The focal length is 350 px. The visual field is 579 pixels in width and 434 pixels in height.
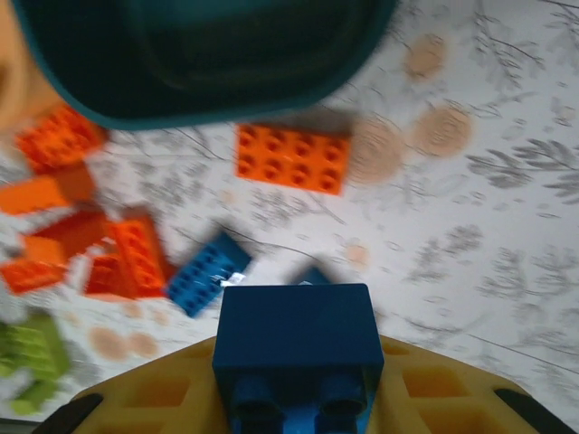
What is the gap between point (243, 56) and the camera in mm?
195

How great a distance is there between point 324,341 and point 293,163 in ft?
0.45

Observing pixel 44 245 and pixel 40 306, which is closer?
pixel 44 245

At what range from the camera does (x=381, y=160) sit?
20.2 centimetres

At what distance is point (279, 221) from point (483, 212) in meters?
0.12

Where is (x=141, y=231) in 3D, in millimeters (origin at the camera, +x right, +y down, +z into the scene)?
(-109, 11, 255)

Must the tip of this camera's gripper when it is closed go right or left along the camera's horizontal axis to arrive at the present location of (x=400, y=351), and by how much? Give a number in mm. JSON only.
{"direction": "right", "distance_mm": 23}

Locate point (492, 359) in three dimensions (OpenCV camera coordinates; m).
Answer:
(0.132, 0.094, 0.231)

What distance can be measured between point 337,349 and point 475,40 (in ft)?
0.56

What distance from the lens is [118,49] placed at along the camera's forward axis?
197 mm

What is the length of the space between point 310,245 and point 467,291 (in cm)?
10.2

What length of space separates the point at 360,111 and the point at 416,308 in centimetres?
13.2

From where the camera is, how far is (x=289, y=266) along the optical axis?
24.4 centimetres

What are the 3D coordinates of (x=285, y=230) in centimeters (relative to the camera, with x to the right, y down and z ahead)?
(-0.4, 0.9, 23.4)

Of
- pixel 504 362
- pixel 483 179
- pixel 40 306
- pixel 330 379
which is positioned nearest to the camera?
pixel 330 379

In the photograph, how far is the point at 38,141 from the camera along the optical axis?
23.4cm

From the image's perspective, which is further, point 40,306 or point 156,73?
point 40,306

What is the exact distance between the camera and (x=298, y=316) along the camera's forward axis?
75 mm

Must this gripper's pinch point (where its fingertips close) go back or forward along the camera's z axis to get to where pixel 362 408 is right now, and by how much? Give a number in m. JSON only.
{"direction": "back", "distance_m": 0.025}

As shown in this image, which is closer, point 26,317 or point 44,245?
point 44,245

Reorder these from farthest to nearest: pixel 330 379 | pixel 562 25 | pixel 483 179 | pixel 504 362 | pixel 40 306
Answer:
pixel 40 306
pixel 504 362
pixel 483 179
pixel 562 25
pixel 330 379

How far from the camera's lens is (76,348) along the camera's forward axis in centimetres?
34.1

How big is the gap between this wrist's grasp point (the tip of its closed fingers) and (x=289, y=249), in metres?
0.15

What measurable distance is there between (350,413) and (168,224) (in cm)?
21.6

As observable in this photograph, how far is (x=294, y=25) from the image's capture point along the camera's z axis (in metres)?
0.18

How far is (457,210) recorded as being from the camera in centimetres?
20.1

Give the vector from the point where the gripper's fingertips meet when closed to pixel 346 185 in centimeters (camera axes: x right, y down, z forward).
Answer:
(3.1, -5.4, 11.9)
